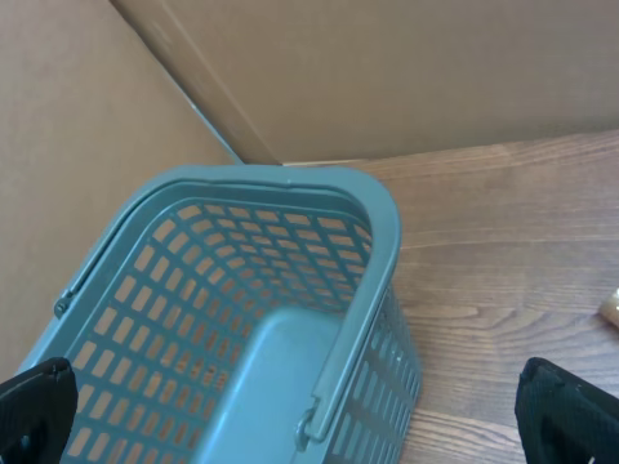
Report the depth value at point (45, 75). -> About 55.3 cm
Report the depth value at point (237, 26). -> About 60.8 cm
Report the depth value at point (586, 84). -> About 51.6 cm
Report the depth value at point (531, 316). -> About 46.2 cm
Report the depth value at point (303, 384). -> About 51.2 cm
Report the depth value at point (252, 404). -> About 52.6 cm
